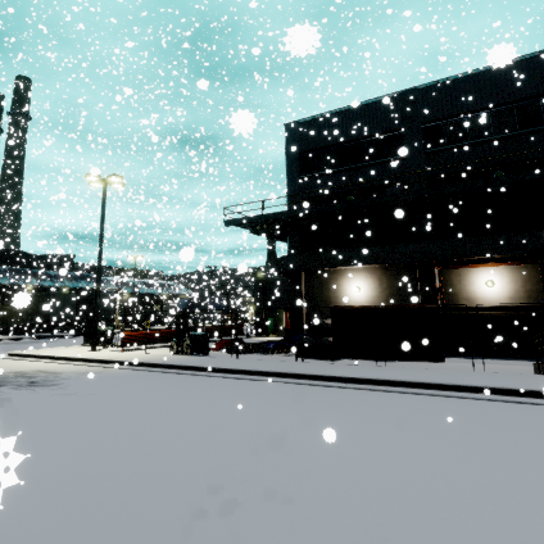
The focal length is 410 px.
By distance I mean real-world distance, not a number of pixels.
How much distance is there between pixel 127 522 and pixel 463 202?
71.4ft

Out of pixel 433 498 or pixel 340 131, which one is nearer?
pixel 433 498

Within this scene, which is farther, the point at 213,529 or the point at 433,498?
the point at 433,498

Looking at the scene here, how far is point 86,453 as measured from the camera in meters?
7.09

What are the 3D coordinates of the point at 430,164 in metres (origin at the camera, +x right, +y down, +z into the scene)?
(9.02, -6.23, 23.06)

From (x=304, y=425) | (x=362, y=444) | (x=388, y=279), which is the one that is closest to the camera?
(x=362, y=444)

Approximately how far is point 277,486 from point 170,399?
246 inches

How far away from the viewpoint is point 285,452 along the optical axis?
7.08m

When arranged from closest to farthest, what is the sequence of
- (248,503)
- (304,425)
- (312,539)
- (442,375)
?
(312,539) → (248,503) → (304,425) → (442,375)

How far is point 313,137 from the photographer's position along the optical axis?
1062 inches

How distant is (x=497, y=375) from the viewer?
514 inches

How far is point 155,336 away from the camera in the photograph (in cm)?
2751

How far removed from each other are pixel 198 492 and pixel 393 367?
10755mm

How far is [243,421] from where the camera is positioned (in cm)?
904

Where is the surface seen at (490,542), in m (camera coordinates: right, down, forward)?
(2.12, 2.57, 4.43)

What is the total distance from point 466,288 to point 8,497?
70.0ft

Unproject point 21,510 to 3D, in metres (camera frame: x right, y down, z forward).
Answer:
(-2.95, 2.74, 5.14)

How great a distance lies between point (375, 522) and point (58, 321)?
44531mm

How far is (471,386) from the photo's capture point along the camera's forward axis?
11.3 meters

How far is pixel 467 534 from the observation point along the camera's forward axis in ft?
15.0

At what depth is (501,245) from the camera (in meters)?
20.0

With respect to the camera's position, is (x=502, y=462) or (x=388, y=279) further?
(x=388, y=279)

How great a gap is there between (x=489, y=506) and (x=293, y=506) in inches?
88.4
